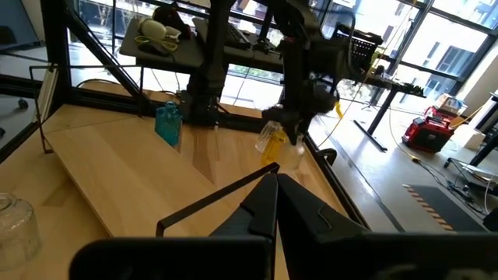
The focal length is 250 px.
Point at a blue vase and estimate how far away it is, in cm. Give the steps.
Pixel: (168, 115)
Edge pixels: (155, 122), (180, 124)
Span in pixels = √((180 − 155)² + (124 − 122)²) = 25 px
Real span ≈ 6.2 cm
Depth = focal length × real span / span in pixels = 250 × 6.2 / 25 = 62.0 cm
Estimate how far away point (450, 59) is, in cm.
420.1
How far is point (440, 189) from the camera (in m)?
2.704
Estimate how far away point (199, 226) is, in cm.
41.7
